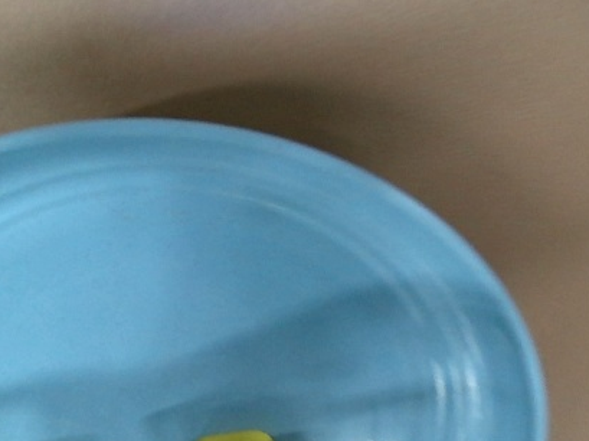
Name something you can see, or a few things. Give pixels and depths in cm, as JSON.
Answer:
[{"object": "blue plate", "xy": [42, 277], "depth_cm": 13.4}]

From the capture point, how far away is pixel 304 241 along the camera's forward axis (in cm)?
13.8

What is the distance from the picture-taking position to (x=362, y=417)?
0.160 meters

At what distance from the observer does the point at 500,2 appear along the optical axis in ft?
0.422

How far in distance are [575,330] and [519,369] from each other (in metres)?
0.037

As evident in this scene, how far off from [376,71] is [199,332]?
79 mm

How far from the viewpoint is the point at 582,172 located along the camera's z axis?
0.480ft

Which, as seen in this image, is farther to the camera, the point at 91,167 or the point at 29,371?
the point at 29,371

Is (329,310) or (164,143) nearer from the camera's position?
(164,143)

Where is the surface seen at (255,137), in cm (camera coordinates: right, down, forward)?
(-0.8, -1.6, 10.9)

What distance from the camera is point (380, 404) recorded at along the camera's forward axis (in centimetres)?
15.8

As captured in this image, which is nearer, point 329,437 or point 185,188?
point 185,188

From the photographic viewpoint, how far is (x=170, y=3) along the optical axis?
121 mm

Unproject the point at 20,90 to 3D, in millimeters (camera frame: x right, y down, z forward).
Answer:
(-60, -29, 123)

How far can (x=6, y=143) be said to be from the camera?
105 millimetres

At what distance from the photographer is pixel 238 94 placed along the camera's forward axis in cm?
13.0

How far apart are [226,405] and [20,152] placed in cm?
8.6
